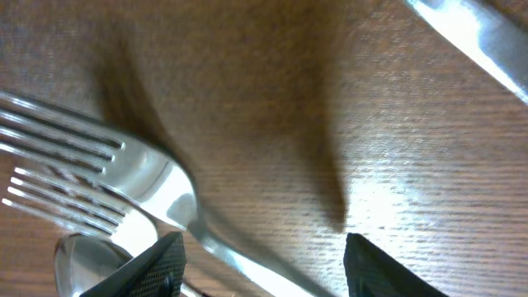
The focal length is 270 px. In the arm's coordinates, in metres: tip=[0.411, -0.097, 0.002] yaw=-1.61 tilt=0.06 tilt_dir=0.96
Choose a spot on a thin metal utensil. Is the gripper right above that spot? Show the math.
Thin metal utensil: pixel (85, 210)
Going straight down, the gripper lands at: (262, 225)
Error right in the picture ~ -0.072 m
Error up in the picture ~ 0.003 m
Picture right, in the arm's axes = (cos(yaw), sin(yaw)) = (cos(-1.61), sin(-1.61)) = (-0.039, -0.999)
Picture up, in the arm's axes = (-sin(yaw), cos(yaw)) = (0.999, -0.039)
Move = error right * picture right + error up * picture up = -0.072 * (-0.039, -0.999) + 0.003 * (0.999, -0.039) = (0.006, 0.072) m
Goal = tip + move = (0.411, -0.097) + (0.006, 0.072) = (0.417, -0.025) m
Distance to move = sqrt(0.006**2 + 0.072**2) = 0.072 m
Lined up (within 0.02 m)? 0.072 >= 0.02, so no
